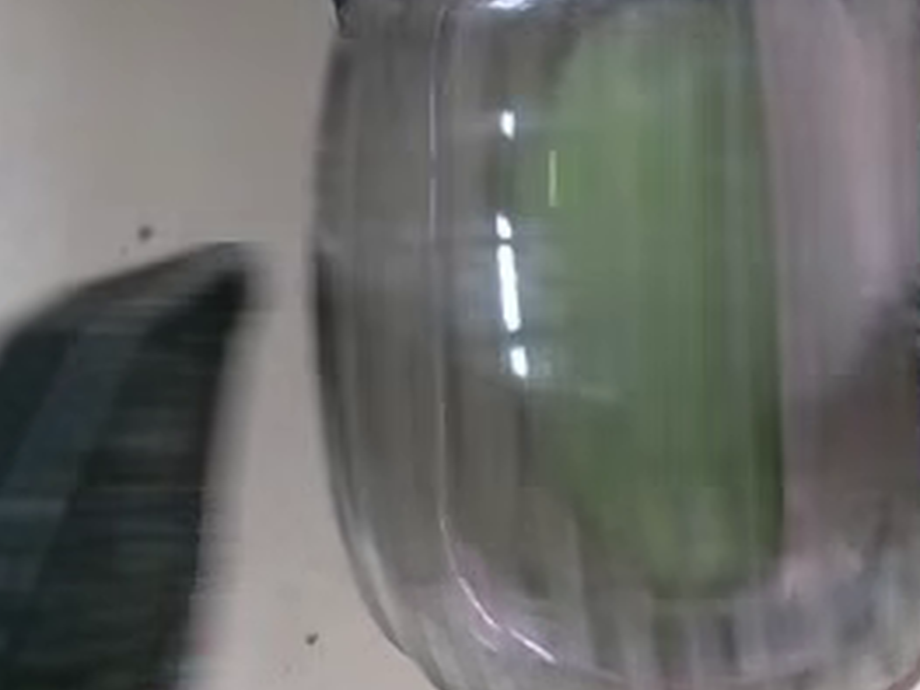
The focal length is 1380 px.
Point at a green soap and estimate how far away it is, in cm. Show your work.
Location: (645, 190)
Endpoints: (632, 7), (672, 594)
Span in the image = √((672 - 632)² + (594 - 7)²) = 588 px
Physical span ≈ 3.9 cm
Distance = focal length · physical span / span in the image = 1380 · 3.9 / 588 = 9.2 cm
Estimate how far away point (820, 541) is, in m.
0.091
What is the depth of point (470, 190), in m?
0.094
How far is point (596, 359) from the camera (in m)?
0.091
